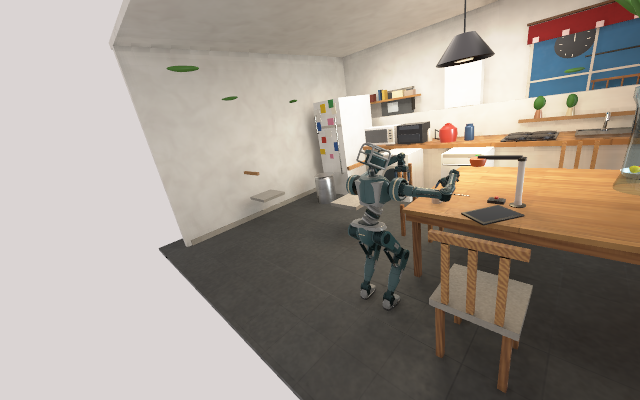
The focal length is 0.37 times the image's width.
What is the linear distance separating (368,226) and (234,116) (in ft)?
11.564

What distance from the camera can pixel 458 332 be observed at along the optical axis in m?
1.899

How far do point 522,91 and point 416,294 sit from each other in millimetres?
3948

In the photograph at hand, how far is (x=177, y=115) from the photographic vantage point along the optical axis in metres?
3.800

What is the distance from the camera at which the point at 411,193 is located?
6.051 ft

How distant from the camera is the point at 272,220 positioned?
15.331ft

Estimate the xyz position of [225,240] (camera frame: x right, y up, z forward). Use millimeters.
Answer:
(-1571, -673, 4153)

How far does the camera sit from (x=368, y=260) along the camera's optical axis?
94.47 inches

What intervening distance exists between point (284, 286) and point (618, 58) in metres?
5.163

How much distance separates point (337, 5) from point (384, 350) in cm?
376.2

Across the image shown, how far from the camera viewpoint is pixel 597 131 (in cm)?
327.6

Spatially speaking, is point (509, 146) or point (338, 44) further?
point (338, 44)

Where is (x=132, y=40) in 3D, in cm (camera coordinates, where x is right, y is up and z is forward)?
(-235.9, 200.7, 314.2)

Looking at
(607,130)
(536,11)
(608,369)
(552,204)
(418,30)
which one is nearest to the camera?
(608,369)

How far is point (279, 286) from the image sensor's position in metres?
2.769

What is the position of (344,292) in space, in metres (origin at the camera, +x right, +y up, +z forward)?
(0.247, -0.931, 2.514)

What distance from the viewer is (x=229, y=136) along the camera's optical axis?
4.402 meters

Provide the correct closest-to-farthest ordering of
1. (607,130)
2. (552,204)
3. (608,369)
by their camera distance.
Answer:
(608,369) → (552,204) → (607,130)

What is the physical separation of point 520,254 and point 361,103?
464.5cm

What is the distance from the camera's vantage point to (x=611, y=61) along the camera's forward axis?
10.887ft

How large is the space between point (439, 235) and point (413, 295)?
46.11 inches

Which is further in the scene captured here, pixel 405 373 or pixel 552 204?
pixel 552 204

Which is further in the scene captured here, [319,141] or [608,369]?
[319,141]
